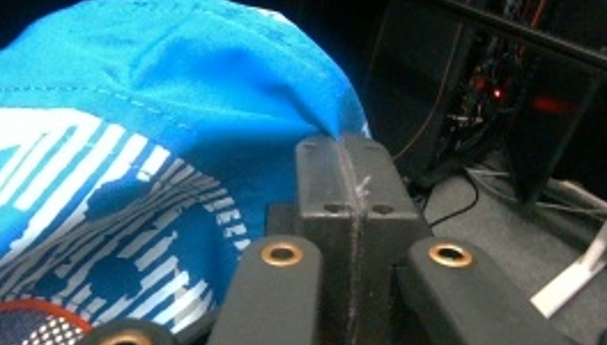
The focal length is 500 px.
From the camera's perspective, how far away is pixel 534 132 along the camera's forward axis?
1777 millimetres

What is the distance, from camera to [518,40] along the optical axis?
1051 mm

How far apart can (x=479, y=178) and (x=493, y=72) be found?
0.427 m

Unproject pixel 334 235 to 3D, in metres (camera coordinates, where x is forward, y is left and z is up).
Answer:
(0.082, -0.005, -0.010)

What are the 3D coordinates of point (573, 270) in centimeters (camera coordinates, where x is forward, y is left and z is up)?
(163.8, -86.5, -31.2)

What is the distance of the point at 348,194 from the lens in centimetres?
8.8

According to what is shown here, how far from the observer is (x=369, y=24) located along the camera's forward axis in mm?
1520

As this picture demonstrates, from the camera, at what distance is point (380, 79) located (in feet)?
5.226

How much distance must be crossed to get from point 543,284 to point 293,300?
1.747 m

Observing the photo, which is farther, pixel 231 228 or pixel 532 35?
pixel 532 35

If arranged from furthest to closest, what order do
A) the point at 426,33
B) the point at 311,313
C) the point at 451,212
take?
the point at 451,212 > the point at 426,33 > the point at 311,313

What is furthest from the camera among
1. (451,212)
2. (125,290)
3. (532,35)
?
(451,212)

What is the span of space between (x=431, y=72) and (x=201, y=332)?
150.8cm

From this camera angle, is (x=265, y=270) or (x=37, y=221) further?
(x=37, y=221)

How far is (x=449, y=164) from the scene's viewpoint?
6.371 ft

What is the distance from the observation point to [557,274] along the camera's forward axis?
1658 millimetres

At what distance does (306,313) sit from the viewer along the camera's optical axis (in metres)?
0.062

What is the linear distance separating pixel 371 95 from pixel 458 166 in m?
0.586

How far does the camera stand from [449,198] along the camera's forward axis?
1920 millimetres

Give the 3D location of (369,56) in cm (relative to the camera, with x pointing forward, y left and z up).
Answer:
(156.8, -20.5, 36.6)

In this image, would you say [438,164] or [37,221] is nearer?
[37,221]

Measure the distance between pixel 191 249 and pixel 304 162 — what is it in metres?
0.041

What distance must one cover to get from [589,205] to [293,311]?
2.231 meters
